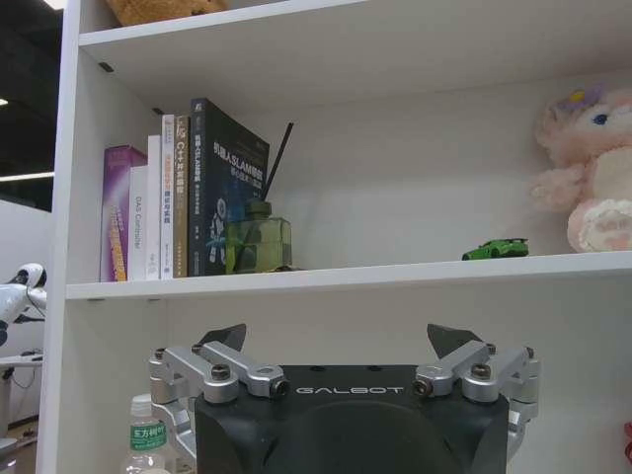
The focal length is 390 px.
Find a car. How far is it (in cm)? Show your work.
Pixel: (496, 248)
Opposite edges: (468, 250), (528, 246)
Span in pixels = √((528 − 468)² + (250 − 246)²) = 60 px
True span ≈ 6.7 cm
Distance = focal length × true span ÷ span in pixels = 390 × 6.7 ÷ 60 = 43.5 cm
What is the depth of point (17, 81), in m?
3.97
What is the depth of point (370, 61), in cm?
58.9
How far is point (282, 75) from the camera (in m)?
0.62
